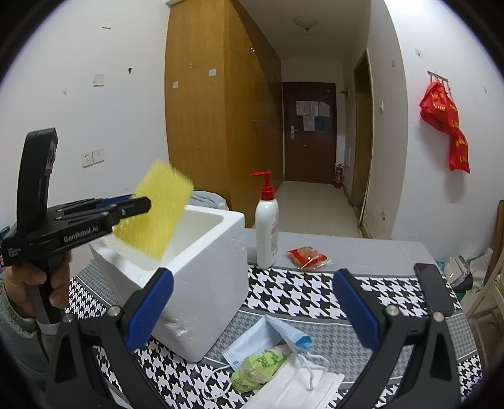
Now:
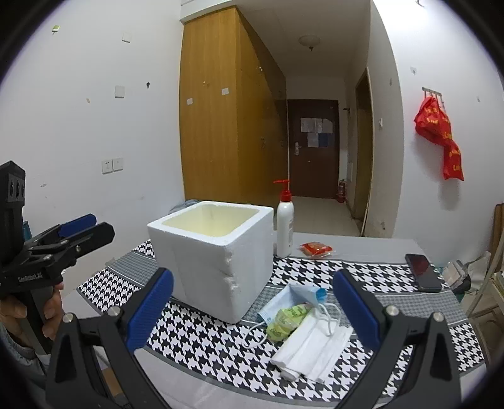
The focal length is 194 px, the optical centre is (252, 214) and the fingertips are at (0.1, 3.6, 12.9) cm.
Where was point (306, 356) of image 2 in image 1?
out of view
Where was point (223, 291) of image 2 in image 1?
[171, 334]
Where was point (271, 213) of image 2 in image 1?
[239, 221]
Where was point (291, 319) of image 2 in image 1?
[259, 373]
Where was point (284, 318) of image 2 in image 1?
[250, 371]
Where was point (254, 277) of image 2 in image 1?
[216, 309]
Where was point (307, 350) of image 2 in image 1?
[281, 406]
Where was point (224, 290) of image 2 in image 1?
[172, 334]
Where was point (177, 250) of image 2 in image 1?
[116, 279]
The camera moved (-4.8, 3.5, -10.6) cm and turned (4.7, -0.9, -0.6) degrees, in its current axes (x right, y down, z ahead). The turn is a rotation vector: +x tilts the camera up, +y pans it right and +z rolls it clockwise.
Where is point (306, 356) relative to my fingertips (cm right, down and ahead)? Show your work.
Match in image 1: out of view, so can't triangulate
Depth ≈ 20.7 cm
Right of the camera ≈ 7.5 cm
Down from the camera ≈ 19.7 cm
Offset = (right, down, depth) − fingertips = (7.5, 19.7, 20.7) − (0.1, 3.6, 12.9) = (7.4, 16.1, 7.8) cm
If I closed now, would that point be between the fingertips? no
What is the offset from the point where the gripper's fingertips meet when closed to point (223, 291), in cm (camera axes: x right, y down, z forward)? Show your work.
Match in image 1: (171, 334)
Lens distortion: too large to triangulate
Depth ≈ 26.6 cm
Right of the camera ≈ -4.2 cm
Down from the camera ≈ 11.3 cm
Offset = (right, down, depth) − fingertips = (-4.2, 11.3, 26.6) − (0.1, 3.6, 12.9) = (-4.3, 7.7, 13.7) cm
If I closed now, would that point be between the fingertips? no
